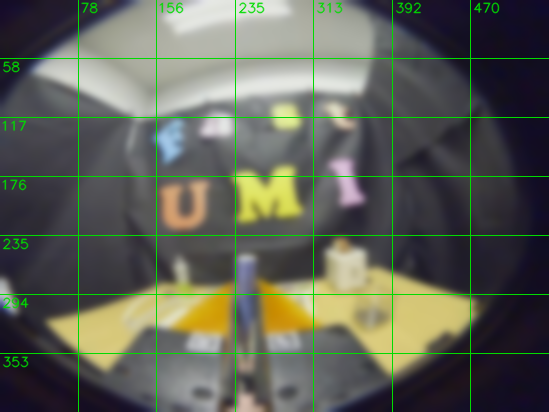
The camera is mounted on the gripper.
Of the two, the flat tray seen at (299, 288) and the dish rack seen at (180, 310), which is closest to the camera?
the dish rack
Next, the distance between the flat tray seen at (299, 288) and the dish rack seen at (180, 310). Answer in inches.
18.2in
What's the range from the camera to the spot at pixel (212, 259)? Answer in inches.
35.3in
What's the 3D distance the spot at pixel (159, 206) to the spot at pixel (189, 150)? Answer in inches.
17.3in
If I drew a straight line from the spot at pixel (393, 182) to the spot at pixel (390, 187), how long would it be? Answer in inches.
2.0in
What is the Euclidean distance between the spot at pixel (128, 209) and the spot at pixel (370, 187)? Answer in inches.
58.2in
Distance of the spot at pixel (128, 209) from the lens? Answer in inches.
34.6in
